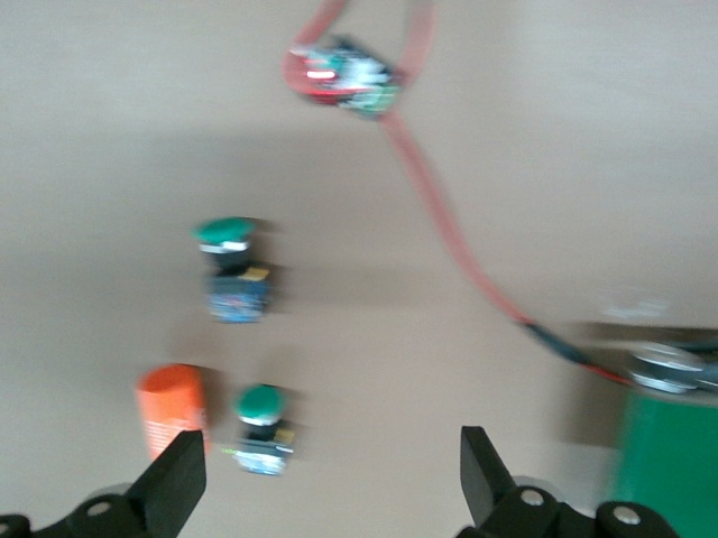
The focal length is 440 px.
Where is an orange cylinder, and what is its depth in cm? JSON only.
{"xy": [171, 398], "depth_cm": 36.4}
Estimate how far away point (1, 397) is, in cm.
44.4
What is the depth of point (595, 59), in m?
0.267
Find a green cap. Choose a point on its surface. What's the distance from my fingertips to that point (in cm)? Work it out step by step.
Where the fingertips would meet: pixel (335, 438), depth ≈ 16.4 cm
Green cap: pixel (232, 229), depth ≈ 31.7 cm
Forward = object depth - fingertip depth = 31.7 - 16.4 = 15.3 cm
Right of the fingertips ≈ -8.4 cm
Down from the fingertips ≈ -9.5 cm
Total distance = √(forward² + right² + down²) = √(15.3² + (-8.4)² + (-9.5)²) = 19.9 cm
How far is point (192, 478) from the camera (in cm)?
13.9
